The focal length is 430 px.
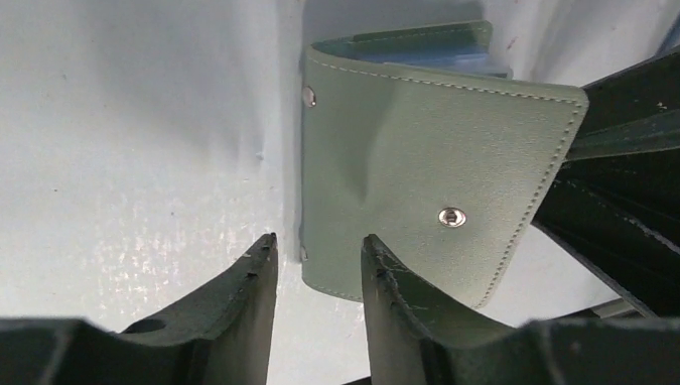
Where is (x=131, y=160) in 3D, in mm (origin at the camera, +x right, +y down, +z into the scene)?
(-66, -10, 134)

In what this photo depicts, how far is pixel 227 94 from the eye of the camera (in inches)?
5.34

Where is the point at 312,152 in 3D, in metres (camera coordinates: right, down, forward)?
(-0.010, -0.014, 0.151)

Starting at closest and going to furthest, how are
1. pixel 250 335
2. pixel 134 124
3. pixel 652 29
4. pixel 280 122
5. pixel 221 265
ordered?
pixel 250 335 → pixel 134 124 → pixel 280 122 → pixel 221 265 → pixel 652 29

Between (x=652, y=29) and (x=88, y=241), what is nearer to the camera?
(x=88, y=241)

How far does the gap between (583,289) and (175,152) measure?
1.158 feet

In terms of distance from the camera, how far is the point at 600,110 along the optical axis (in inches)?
6.86

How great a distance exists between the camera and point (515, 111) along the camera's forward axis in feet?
0.41

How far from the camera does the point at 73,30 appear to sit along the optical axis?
0.353ft

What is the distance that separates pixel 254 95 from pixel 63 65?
5.4cm

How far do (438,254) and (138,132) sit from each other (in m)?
0.11

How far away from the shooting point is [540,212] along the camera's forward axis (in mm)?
154

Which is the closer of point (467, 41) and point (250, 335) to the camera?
point (250, 335)

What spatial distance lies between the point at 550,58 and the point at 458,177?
0.297 ft

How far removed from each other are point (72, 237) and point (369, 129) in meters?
0.10

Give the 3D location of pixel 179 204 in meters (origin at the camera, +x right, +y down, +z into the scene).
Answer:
(-0.057, 0.004, 0.151)

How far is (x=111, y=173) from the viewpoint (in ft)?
0.44

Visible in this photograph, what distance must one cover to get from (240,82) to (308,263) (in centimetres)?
8.3

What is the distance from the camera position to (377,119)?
0.14 meters

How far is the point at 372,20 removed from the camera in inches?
5.65

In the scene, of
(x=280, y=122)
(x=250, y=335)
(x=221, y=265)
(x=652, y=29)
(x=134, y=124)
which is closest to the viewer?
(x=250, y=335)

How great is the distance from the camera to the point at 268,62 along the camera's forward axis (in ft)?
0.45

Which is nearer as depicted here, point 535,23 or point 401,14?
point 401,14
